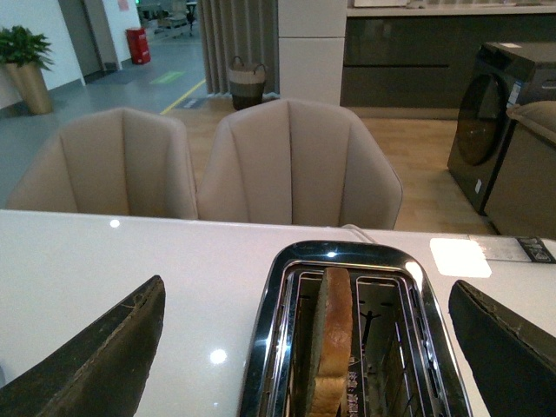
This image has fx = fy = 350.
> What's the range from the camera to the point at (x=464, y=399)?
8.8 in
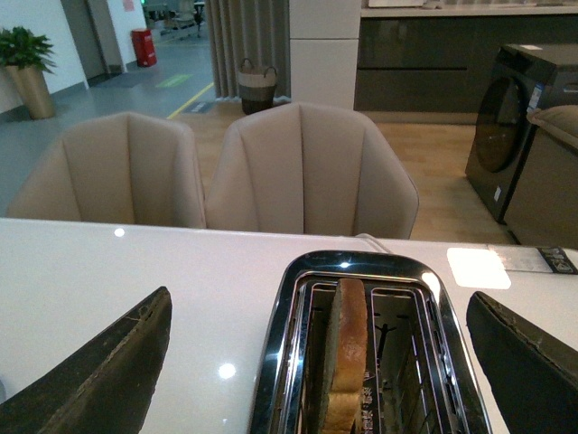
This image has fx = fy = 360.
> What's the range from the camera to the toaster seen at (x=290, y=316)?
11.8 in
